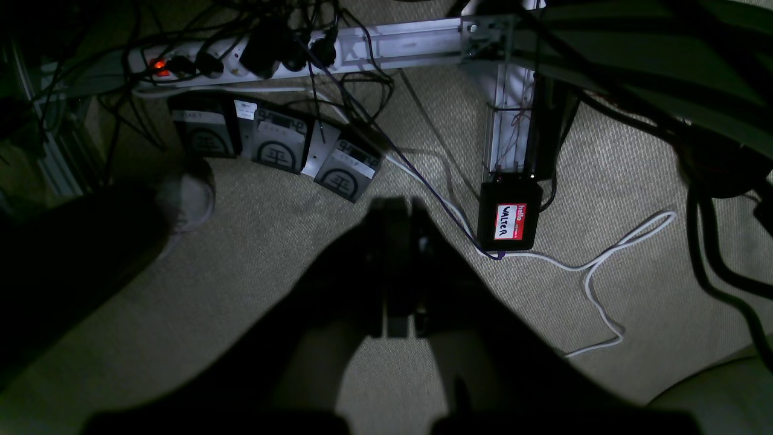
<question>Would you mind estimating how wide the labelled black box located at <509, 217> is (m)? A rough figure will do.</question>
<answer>0.10</answer>
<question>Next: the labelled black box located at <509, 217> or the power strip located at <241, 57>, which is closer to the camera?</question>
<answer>power strip</answer>
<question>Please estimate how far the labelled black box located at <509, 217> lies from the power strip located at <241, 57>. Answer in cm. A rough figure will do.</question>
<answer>46</answer>
